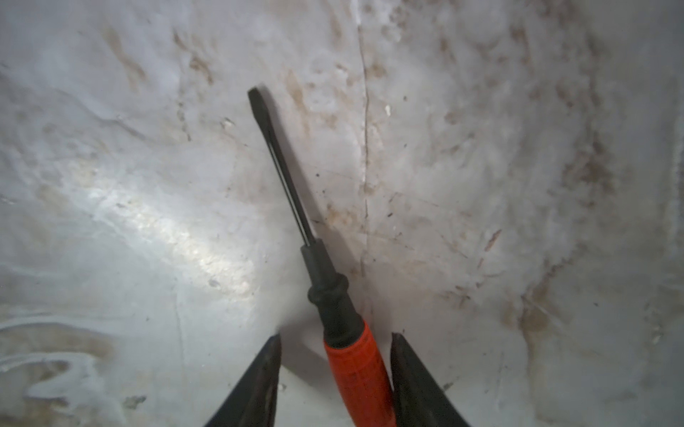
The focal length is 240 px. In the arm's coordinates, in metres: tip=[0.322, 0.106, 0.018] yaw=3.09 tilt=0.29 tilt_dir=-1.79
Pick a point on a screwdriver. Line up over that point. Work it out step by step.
Screwdriver: at (357, 365)
Spot straight below the gripper: (335, 347)
Error right in the picture ≈ 0.007 m
Error up in the picture ≈ 0.004 m
Picture right, in the arm's axes = (cos(yaw), sin(yaw)) = (cos(3.09), sin(3.09)) = (-0.999, 0.052)
Picture up, in the arm's axes = (-sin(yaw), cos(yaw)) = (-0.052, -0.999)
Move = error right × picture right + error up × picture up = 0.007 × (-0.999, 0.052) + 0.004 × (-0.052, -0.999) = (-0.007, -0.004) m
Goal = tip + move = (0.322, 0.106) + (-0.007, -0.004) = (0.315, 0.102) m
Distance to move = √((-0.007)² + (-0.004)²) = 0.008 m
Lined up before the move (within 0.02 m)? 0.008 < 0.02, so yes
